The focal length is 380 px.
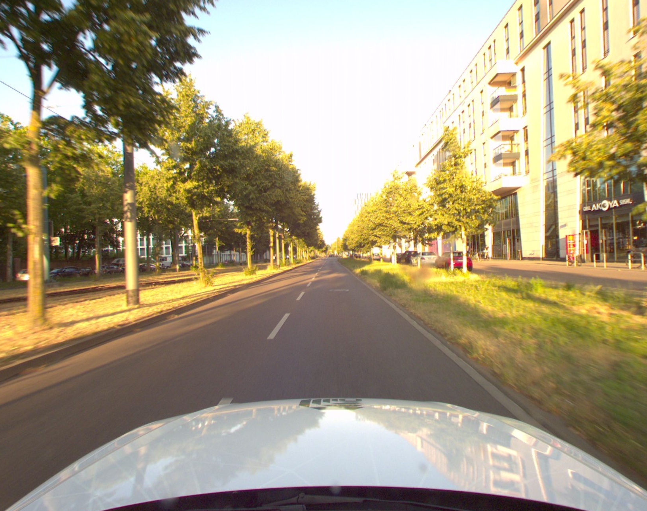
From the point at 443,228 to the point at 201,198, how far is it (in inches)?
432

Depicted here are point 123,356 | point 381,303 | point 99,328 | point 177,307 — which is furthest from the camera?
point 381,303

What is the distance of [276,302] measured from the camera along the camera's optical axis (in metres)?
12.7

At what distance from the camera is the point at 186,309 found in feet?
36.3

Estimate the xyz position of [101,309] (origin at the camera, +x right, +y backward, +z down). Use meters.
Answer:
(-6.43, -11.16, 1.55)

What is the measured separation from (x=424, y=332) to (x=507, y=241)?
38971 mm

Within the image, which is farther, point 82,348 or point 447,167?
point 447,167

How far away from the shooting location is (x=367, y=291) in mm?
15614

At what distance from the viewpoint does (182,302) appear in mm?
11773

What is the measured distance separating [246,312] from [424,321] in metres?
4.90

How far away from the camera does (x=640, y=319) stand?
6.88 m

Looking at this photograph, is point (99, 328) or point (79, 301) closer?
point (99, 328)

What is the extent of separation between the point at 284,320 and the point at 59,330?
448 cm

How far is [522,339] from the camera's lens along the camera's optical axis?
18.6 ft

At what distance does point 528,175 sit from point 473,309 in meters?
33.6

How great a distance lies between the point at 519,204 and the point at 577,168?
1354 inches

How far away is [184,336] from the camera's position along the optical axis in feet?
24.6

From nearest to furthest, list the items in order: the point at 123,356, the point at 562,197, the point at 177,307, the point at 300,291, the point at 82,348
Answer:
1. the point at 123,356
2. the point at 82,348
3. the point at 177,307
4. the point at 300,291
5. the point at 562,197

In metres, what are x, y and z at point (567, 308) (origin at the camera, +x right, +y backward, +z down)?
(5.14, -8.06, 1.10)

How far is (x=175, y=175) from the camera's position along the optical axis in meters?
16.9

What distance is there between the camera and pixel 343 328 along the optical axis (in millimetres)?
7924

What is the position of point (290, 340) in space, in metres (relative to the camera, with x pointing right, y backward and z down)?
(-0.60, -6.91, 1.51)

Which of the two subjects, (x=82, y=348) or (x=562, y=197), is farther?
(x=562, y=197)
